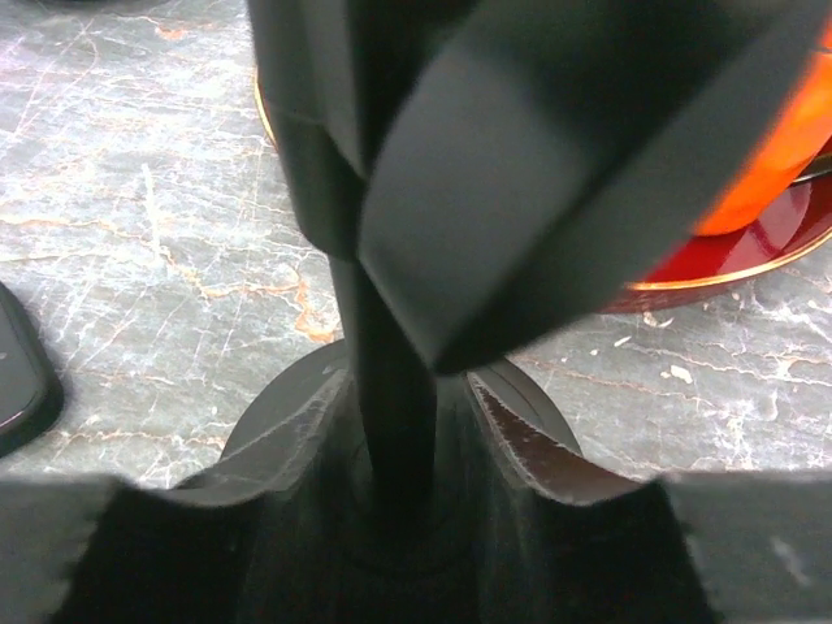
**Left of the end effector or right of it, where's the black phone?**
left

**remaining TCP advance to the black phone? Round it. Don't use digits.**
one centimetre

